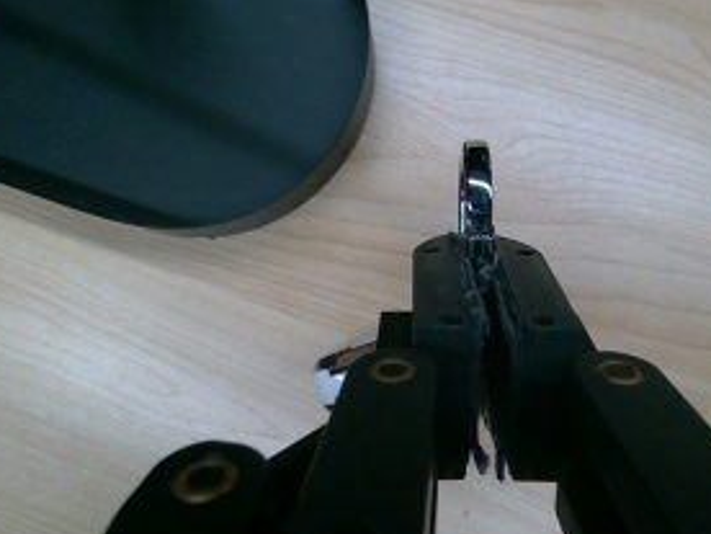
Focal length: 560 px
The camera sees pixel (320, 267) at a depth of 0.247 m.
Judging by eye, pixel (547, 65) is 0.241 m from the camera.
From pixel (148, 313) to pixel (699, 68) it is 0.268 m.
Measured from the camera, pixel (19, 89) is 0.265 m away.
The camera sees pixel (699, 68) at a depth of 0.233 m.
The distance from the camera to pixel (148, 313) is 0.255 m.
The distance from the camera to pixel (16, 341) is 0.260 m.
The distance from the camera to pixel (361, 199) is 0.247 m.
